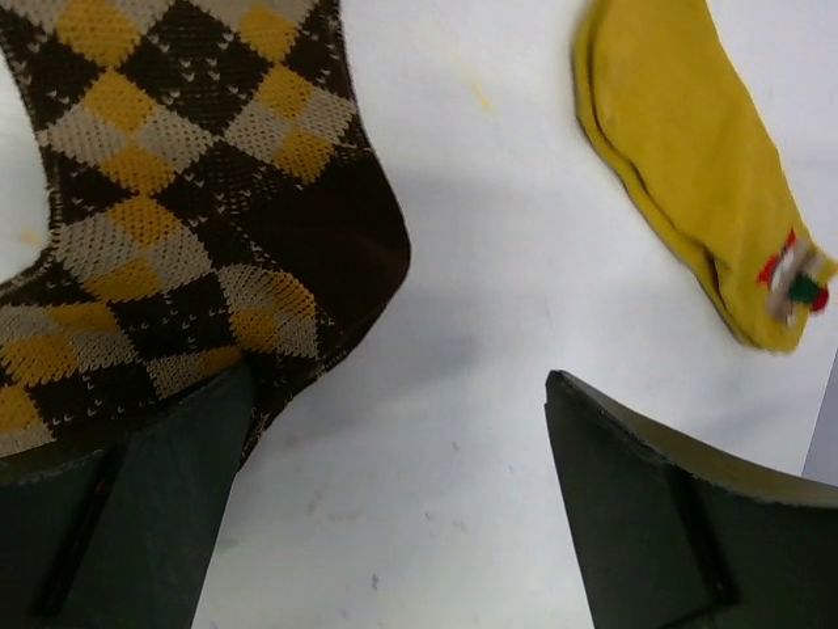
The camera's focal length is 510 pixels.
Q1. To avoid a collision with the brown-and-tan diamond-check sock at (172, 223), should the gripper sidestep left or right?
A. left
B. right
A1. B.

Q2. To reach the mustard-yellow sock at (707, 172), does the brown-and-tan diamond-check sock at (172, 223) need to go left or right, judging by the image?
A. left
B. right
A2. B.

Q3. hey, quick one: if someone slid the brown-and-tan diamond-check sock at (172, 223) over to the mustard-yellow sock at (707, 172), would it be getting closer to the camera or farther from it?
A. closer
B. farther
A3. B.

